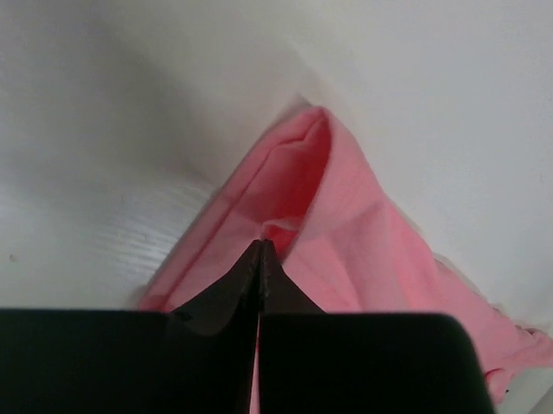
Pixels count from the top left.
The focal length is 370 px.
Need to know the nearer one: the spot at pixel (401, 387) or the spot at pixel (74, 66). Use a full sentence.
In the depth comparison of the spot at pixel (401, 387) and the spot at pixel (74, 66), the closer one is the spot at pixel (401, 387).
How far is the pink cloth @ (351, 238) from where the picture was taken? Use a full sentence.
In this image, the depth of the pink cloth @ (351, 238) is roughly 20.4 cm.
With the spot at pixel (83, 328) as zero, what's the depth of the spot at pixel (351, 21)? Use a full sentence.
Behind the spot at pixel (83, 328), at a greater camera distance, sits the spot at pixel (351, 21), by 12.2 cm.
how far apart the spot at pixel (137, 161) and the pink cloth @ (351, 238)
Use a full sentence.
The distance from the spot at pixel (137, 161) to the pink cloth @ (351, 238) is 11.9 cm.
